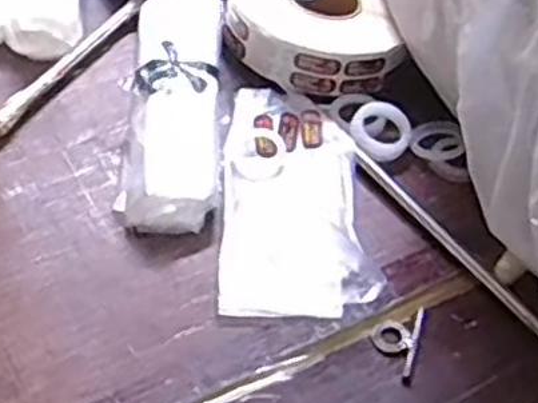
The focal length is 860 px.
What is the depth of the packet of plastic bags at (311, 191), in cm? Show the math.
Edge pixels: (298, 96), (298, 317)
Actual size ≈ 20.7 cm
Apparent size = 317 - 96 = 221 px
Distance = focal length × actual size / apparent size = 860 × 20.7 / 221 = 80.6 cm
